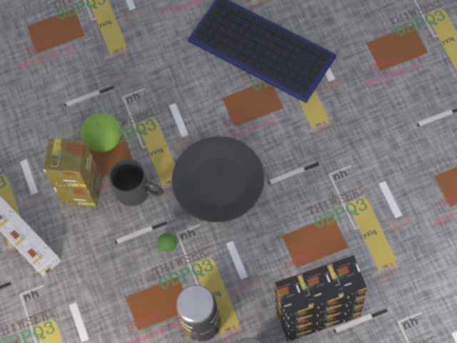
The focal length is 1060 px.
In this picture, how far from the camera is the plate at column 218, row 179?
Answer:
220 cm.
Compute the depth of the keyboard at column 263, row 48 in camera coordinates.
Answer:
230 cm.
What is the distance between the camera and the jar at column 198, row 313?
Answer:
194 cm.
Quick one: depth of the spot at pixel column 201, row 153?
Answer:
222 cm.
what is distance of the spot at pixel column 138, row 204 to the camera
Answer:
219 cm.
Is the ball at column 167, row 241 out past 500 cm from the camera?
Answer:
Nope.
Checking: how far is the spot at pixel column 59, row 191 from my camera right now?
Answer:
214 cm.
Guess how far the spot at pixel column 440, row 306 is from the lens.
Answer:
208 cm.
